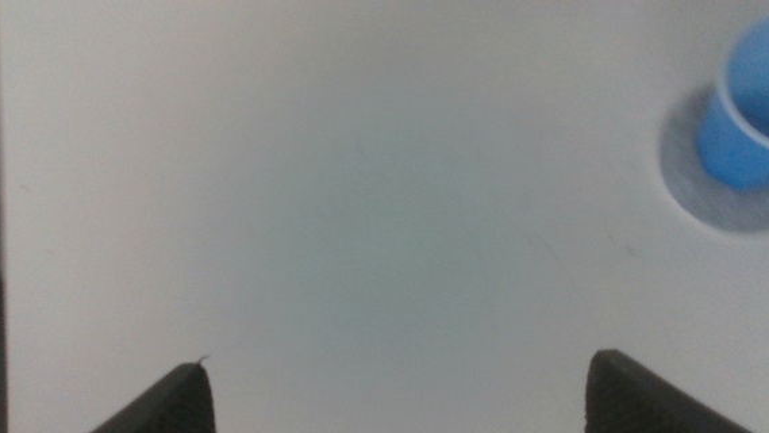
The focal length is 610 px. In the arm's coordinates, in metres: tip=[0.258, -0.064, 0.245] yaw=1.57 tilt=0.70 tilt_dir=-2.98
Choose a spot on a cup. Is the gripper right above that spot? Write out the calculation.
Cup: at (756, 134)
Where the gripper would land: (459, 420)
Error right in the image ≈ 0.146 m
Error up in the image ≈ 0.115 m
Image right, in the arm's axes = (cos(yaw), sin(yaw)) = (cos(1.57), sin(1.57)) = (0.001, 1.000)
Image up, in the arm's axes = (-sin(yaw), cos(yaw)) = (-1.000, 0.001)
Move = error right · image right + error up · image up = 0.146 · (0.001, 1.000) + 0.115 · (-1.000, 0.001) = (-0.115, 0.146) m
Goal = tip + move = (0.258, -0.064) + (-0.115, 0.146) = (0.143, 0.082) m
Length of the move = √((-0.115)² + 0.146²) = 0.186 m
Lined up (within 0.02 m)? 0.186 ≥ 0.02, so no
